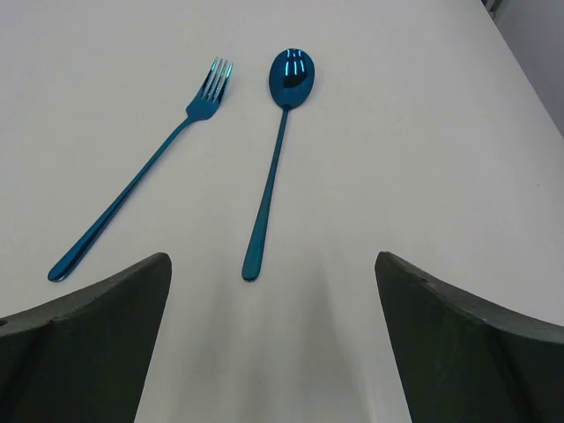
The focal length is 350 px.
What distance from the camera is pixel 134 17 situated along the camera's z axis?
0.360 m

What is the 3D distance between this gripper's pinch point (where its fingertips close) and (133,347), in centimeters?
6.3

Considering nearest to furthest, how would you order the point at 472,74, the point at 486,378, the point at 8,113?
the point at 486,378 < the point at 8,113 < the point at 472,74

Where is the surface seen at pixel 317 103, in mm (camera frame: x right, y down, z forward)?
(32, -98, 306)

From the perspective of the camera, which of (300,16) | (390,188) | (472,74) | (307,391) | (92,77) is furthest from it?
(300,16)

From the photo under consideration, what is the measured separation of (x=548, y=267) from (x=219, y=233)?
227 mm

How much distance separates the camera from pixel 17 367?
62 mm

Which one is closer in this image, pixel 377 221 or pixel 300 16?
pixel 377 221

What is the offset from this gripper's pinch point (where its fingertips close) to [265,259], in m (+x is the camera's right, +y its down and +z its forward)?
(-0.007, 0.009, 0.078)

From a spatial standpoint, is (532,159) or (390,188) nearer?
(390,188)

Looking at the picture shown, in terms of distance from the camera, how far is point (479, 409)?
0.076 m

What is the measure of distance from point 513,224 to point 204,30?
1.098 feet

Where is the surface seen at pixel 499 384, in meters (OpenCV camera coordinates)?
(0.044, 0.034, 0.069)

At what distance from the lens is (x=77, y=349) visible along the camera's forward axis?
0.264ft

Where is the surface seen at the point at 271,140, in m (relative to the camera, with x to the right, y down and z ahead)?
(-0.008, -0.060, 0.281)

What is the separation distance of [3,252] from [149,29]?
0.254 m

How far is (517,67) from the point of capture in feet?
1.137

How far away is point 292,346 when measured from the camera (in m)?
0.201

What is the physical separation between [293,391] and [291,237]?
9.5cm

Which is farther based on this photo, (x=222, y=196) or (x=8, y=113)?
(x=8, y=113)

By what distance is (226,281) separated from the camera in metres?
0.219

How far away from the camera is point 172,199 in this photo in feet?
0.812

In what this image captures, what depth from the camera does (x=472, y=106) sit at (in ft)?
1.029

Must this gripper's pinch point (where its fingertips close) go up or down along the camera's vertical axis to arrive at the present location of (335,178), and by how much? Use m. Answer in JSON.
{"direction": "up", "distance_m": 0.048}

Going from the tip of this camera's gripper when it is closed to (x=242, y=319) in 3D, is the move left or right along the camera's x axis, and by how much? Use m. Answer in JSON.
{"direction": "left", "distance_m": 0.020}

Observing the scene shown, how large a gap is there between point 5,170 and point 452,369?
0.307 m

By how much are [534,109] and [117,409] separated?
0.387m
